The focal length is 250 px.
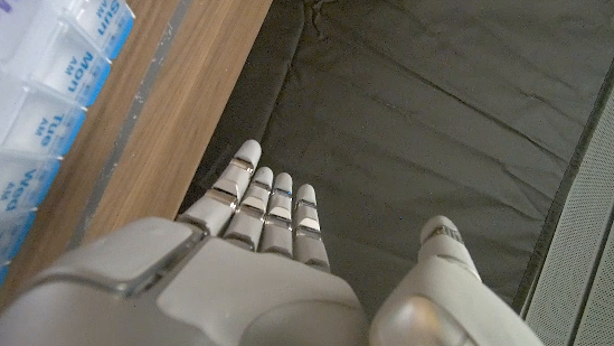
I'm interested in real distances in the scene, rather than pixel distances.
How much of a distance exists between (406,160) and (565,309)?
3.827 ft

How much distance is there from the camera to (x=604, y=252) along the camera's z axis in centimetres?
99.6

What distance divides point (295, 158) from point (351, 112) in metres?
0.15

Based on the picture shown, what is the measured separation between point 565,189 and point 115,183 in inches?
37.15

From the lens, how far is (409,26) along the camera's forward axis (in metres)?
0.57

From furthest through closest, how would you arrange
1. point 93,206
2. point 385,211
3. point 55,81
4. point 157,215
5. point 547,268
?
point 547,268
point 385,211
point 157,215
point 93,206
point 55,81

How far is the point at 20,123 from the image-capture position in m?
0.12

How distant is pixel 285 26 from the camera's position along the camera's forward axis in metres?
0.53

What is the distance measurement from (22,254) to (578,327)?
1665 millimetres

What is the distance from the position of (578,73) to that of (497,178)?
339 millimetres

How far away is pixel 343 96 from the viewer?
1.785 ft

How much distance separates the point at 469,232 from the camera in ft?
1.94

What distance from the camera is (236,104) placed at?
0.51 meters

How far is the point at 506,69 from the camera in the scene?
0.61 meters

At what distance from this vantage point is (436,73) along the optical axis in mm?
582

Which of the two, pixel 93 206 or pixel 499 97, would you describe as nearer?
pixel 93 206

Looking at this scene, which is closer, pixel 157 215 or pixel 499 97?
pixel 157 215

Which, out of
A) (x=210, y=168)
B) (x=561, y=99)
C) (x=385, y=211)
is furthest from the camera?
(x=561, y=99)

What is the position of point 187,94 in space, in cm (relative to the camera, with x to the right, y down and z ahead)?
(-15.1, -9.0, 32.5)

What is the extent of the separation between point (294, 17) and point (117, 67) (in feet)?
1.37

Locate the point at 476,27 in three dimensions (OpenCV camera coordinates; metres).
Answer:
(0.398, -0.312, 0.602)

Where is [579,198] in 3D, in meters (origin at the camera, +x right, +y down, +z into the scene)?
(1.191, 0.106, 1.060)

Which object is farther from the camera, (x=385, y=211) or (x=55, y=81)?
(x=385, y=211)
